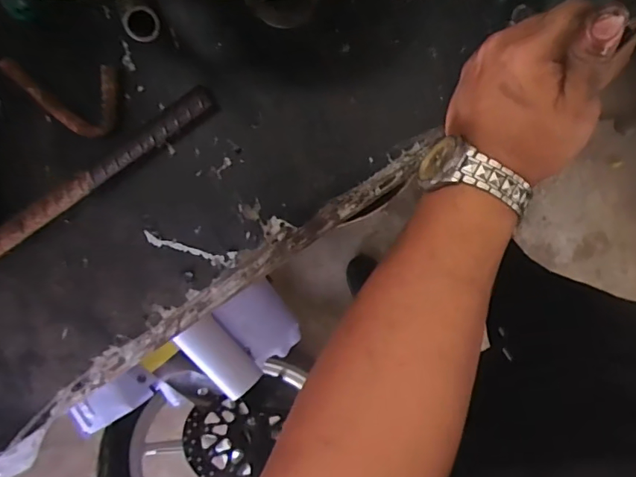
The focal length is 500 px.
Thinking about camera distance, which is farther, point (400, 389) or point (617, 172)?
point (617, 172)

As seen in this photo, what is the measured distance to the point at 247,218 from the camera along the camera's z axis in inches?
14.43

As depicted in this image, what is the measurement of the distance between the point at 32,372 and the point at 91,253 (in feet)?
0.369

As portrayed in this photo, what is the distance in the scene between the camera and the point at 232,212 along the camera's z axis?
14.39 inches

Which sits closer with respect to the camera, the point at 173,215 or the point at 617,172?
the point at 173,215

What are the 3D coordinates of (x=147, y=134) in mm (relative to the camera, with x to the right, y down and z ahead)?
(-118, -73, 358)

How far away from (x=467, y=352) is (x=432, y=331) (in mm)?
29

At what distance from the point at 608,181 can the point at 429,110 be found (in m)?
1.014

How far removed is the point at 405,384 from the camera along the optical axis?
257mm

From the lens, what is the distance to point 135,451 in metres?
1.013

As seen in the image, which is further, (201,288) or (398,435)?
(201,288)

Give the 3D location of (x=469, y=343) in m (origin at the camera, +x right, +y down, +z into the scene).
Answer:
(0.087, 0.060, 0.279)

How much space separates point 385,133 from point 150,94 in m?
0.171

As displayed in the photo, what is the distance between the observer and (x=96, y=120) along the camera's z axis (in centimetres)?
35.8

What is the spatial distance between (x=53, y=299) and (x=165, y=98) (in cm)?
17.0

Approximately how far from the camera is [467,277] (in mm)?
274

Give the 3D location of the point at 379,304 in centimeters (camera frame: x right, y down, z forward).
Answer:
(3.4, 3.7, 27.5)

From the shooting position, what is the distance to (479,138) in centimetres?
29.0

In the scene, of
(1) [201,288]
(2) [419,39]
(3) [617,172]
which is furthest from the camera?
(3) [617,172]

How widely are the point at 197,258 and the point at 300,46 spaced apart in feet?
0.559

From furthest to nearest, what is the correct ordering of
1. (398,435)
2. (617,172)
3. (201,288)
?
(617,172), (201,288), (398,435)

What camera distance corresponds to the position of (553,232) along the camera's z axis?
1192 mm

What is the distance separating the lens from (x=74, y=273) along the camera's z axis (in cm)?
38.6
